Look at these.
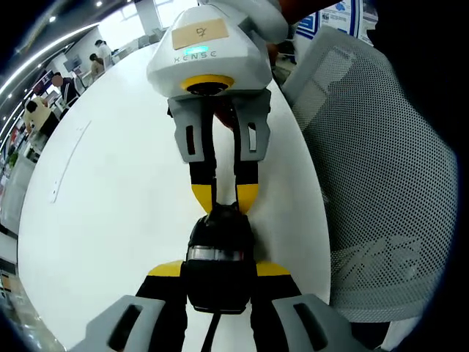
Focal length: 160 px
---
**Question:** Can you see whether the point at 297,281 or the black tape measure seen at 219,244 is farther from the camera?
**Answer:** The point at 297,281.

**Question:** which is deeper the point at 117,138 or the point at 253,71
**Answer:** The point at 117,138.

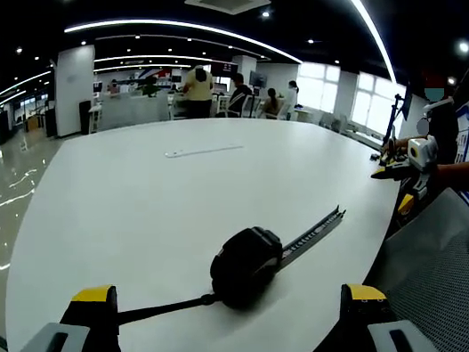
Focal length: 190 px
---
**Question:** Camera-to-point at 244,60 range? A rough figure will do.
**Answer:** ~609 cm.

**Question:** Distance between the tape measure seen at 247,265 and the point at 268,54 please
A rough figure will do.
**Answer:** ~721 cm.

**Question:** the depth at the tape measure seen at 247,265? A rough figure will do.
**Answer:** ~17 cm.

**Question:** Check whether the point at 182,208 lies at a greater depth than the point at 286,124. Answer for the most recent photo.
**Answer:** No.

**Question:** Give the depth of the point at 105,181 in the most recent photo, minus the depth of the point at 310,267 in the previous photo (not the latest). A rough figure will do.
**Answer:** 25 cm.

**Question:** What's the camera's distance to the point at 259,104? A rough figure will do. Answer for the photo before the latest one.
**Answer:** ~11 cm.

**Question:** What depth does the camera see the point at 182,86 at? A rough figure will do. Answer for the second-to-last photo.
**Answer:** ~7 cm.

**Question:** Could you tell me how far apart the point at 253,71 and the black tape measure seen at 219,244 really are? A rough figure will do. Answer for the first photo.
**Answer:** ~10 cm.

